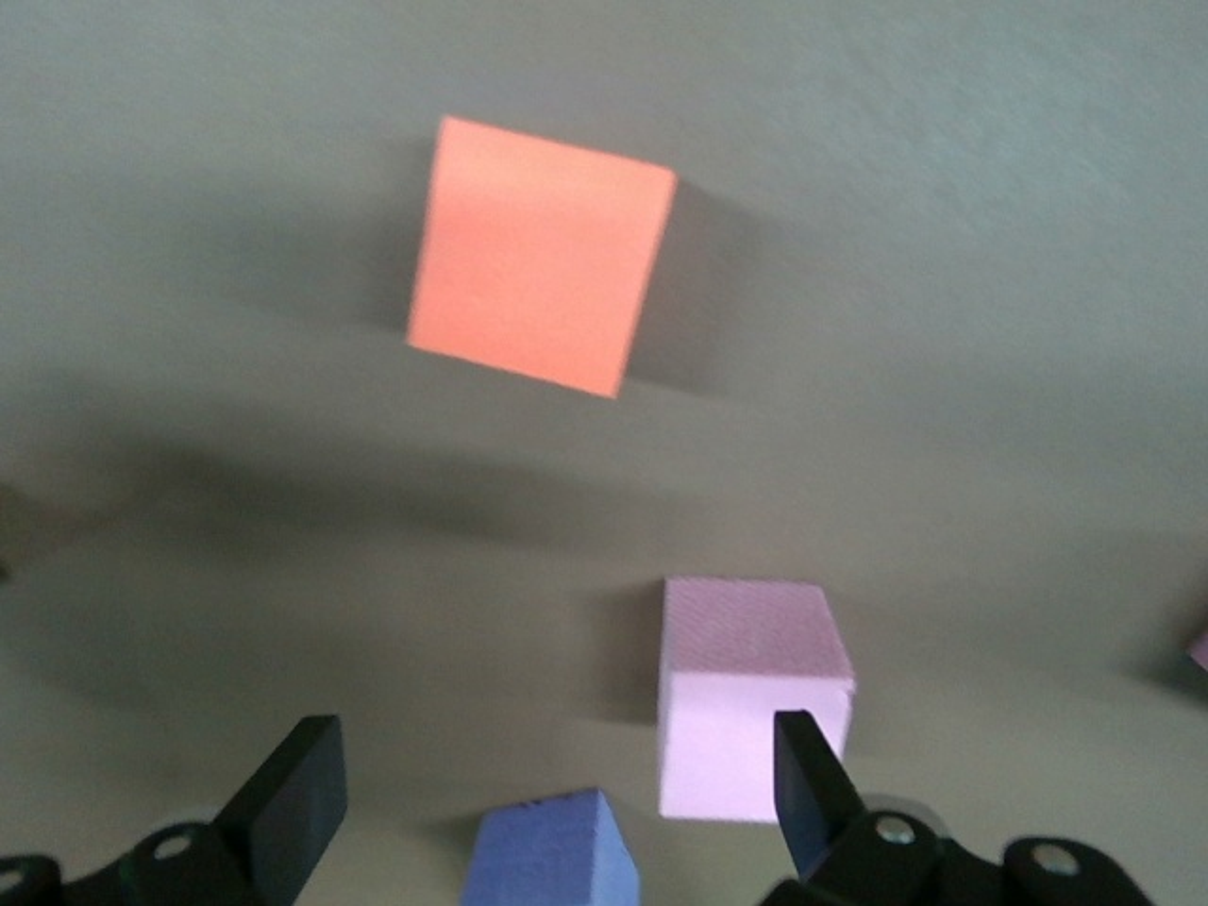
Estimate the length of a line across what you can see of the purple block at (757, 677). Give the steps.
True size ~ 8.3 cm
Edge pixels: (750, 820), (762, 582)
Size in the image = sqrt((762 - 750)**2 + (820 - 582)**2) = 238 px
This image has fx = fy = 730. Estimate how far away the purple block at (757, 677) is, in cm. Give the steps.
Depth = focal length * true size / size in the image = 730 * 8.3 / 238 = 25.5 cm
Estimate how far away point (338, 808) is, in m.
0.147
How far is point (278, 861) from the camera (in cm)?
11.8
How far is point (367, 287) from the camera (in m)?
0.255
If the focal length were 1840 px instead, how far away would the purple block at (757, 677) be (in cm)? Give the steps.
Depth = focal length * true size / size in the image = 1840 * 8.3 / 238 = 64.2 cm
